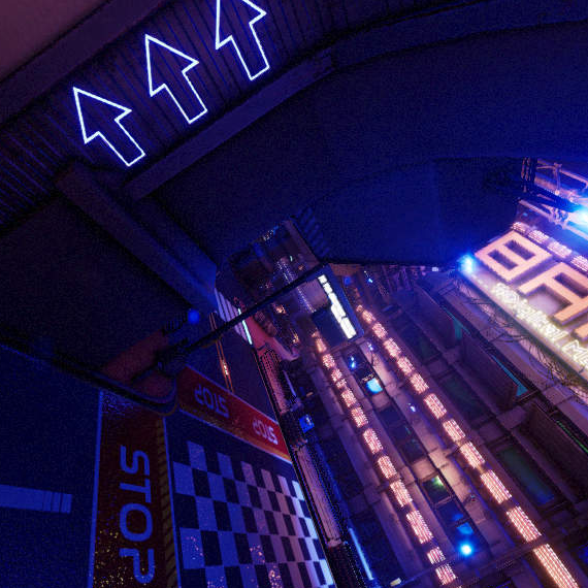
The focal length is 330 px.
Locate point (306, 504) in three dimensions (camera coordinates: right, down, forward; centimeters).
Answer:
(67, 1155, 1803)

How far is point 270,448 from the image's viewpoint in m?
17.9

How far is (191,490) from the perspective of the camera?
10113 mm

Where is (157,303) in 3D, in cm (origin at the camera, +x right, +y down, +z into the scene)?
(-347, 25, 822)

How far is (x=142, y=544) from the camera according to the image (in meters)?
7.54

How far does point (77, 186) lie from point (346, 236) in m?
8.80

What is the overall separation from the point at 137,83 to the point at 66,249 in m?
3.46

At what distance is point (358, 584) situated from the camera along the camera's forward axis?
15555 millimetres

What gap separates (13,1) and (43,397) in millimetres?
7358

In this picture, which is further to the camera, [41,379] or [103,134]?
[41,379]

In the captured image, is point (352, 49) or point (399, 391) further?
point (399, 391)

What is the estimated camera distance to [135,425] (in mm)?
9476

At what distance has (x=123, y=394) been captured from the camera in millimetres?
9728

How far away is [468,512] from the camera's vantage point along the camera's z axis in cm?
1869

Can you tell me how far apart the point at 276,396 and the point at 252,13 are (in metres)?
22.0

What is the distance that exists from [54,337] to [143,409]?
3.71m

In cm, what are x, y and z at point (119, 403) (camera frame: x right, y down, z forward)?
(-509, 319, 935)

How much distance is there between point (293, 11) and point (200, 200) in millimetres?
3826

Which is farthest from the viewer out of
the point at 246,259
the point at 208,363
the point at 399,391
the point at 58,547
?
the point at 246,259

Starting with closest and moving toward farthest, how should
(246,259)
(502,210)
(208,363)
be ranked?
1. (502,210)
2. (208,363)
3. (246,259)

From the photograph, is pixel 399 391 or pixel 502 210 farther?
pixel 399 391

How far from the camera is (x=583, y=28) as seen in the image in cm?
469

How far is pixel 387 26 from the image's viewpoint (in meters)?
5.42
